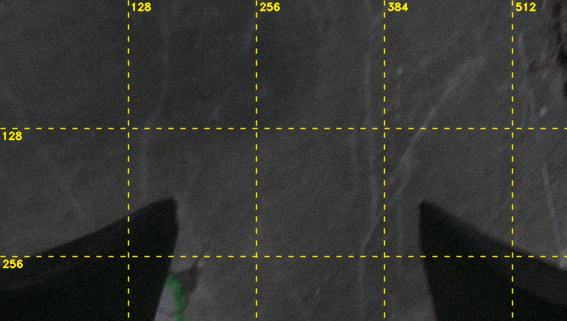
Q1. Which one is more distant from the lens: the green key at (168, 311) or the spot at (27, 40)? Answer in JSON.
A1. {"result": "green key at (168, 311)"}

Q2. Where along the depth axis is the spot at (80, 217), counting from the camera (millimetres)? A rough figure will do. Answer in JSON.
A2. {"result_mm": 239}

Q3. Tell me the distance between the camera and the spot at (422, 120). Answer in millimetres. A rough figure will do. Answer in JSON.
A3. {"result_mm": 281}

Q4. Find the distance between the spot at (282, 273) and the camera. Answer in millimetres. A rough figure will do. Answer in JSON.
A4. {"result_mm": 273}

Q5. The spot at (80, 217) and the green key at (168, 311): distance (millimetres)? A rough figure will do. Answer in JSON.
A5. {"result_mm": 76}

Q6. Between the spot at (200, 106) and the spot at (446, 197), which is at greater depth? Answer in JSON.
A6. {"result": "spot at (446, 197)"}

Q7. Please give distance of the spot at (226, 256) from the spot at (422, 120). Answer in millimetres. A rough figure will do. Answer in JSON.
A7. {"result_mm": 159}

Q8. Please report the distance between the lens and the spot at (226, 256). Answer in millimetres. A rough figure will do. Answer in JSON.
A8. {"result_mm": 262}

